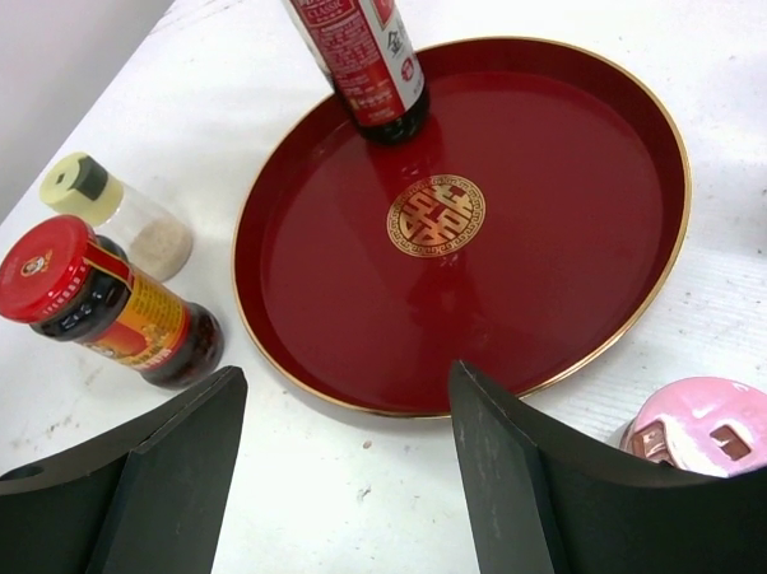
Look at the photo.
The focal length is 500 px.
**Question:** would 5 cm of forward travel leave the gripper short of the red-capped jar at (68, 283)
True or false?
**Answer:** true

**Question:** Estimate the straight-line distance from the gripper tips to the dark-red plate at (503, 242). I need it in cm.
**Answer:** about 20.8 cm

**Question:** What depth does the camera see the tall bottle at (356, 38) at? I need it in cm.
**Answer:** about 29.2 cm

**Question:** Would the gripper have to move left or right to meet the red-capped jar at (68, 283)?
**Answer:** left

